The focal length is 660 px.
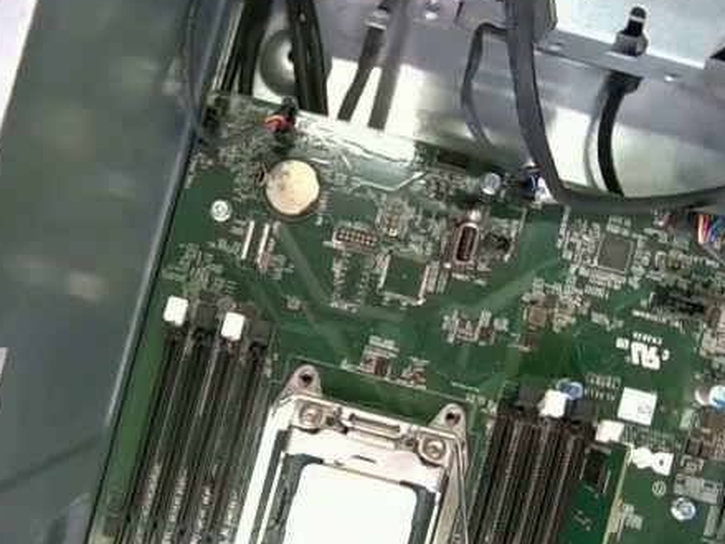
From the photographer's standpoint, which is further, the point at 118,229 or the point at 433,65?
the point at 433,65

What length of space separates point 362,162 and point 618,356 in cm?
11.9

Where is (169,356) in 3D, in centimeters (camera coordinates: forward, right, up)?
(23.1, -7.0, -3.0)

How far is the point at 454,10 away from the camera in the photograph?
27.1 centimetres

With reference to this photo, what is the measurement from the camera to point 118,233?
190 mm

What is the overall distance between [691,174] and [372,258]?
13.4 cm

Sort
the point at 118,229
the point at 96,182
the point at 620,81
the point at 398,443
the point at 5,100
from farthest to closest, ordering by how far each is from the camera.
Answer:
the point at 620,81, the point at 398,443, the point at 118,229, the point at 96,182, the point at 5,100

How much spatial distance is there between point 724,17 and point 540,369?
124 mm

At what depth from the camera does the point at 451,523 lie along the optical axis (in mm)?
236

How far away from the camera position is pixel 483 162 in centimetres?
25.3

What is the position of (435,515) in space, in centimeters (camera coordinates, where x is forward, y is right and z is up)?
(23.2, 2.6, -8.7)

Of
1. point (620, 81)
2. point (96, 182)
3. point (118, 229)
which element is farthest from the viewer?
point (620, 81)

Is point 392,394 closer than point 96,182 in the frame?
No

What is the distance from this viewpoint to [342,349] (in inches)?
9.50

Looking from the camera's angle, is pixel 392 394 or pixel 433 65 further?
pixel 433 65

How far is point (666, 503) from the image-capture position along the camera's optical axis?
247 mm

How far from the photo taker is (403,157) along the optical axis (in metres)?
0.251

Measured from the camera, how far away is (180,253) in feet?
0.786

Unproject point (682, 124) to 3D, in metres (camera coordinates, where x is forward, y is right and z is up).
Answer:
(0.277, 0.127, 0.058)

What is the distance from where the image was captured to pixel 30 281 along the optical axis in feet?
0.452

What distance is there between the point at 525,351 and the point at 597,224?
55 mm

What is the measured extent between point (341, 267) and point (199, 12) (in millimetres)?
99

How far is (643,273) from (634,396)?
0.150ft
